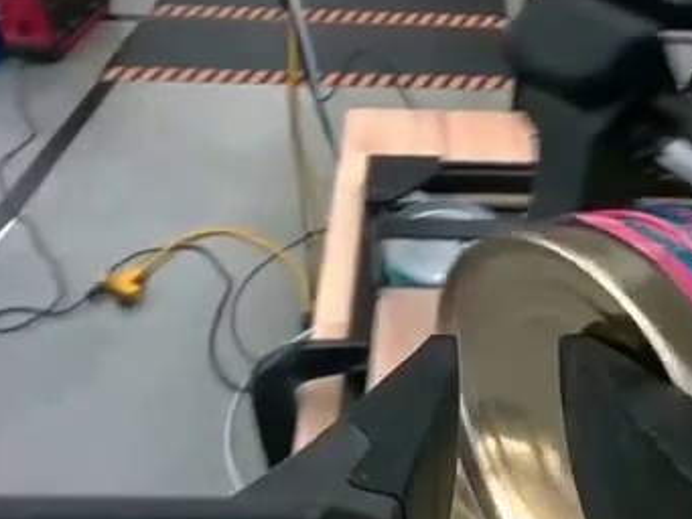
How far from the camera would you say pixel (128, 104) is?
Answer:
It's 2298 mm away.
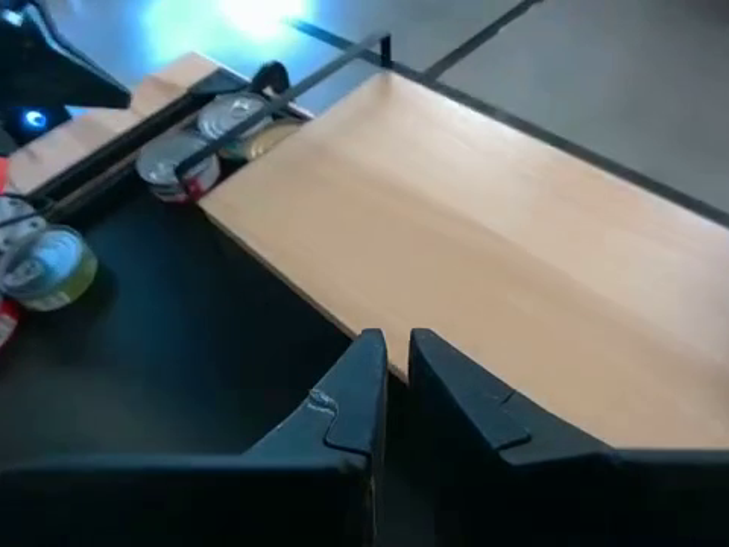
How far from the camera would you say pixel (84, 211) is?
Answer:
It's 566 mm away.
